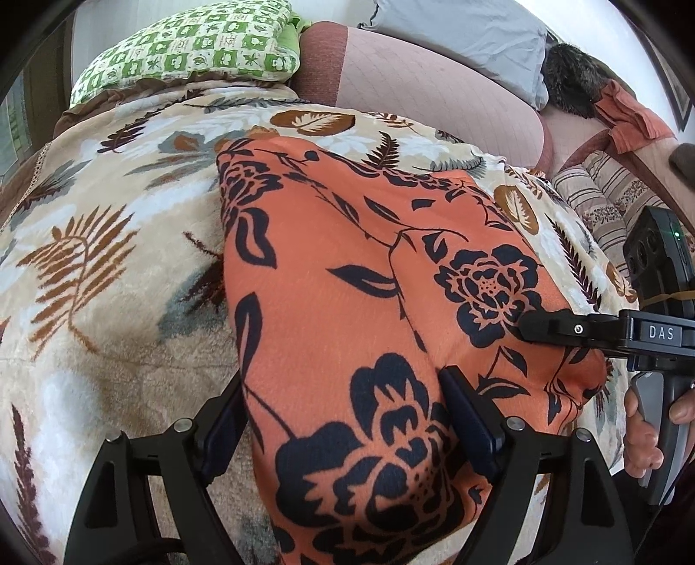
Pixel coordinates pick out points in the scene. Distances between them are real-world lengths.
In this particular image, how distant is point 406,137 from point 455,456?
46.5cm

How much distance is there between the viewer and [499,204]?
1.140 ft

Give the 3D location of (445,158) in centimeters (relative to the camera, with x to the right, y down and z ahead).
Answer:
(16.8, -23.7, 38.2)

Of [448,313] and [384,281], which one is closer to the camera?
[384,281]

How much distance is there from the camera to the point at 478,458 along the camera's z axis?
0.223 feet

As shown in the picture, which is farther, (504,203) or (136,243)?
(504,203)

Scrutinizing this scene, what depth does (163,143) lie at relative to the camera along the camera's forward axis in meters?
0.223

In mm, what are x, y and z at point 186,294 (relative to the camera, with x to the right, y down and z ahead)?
(-95, -3, 138)

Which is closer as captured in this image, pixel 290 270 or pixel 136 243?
pixel 290 270

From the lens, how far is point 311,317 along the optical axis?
0.257 feet

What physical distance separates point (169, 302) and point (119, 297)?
0.120ft

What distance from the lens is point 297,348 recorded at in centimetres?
7.4

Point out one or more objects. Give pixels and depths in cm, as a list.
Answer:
- orange floral garment (348, 283): 9.0 cm

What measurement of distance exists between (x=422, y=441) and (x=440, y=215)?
0.487ft

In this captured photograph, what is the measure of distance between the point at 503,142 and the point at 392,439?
776mm

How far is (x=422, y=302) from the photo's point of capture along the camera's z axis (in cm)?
12.6

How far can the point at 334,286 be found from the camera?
0.087m

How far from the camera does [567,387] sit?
0.350 feet
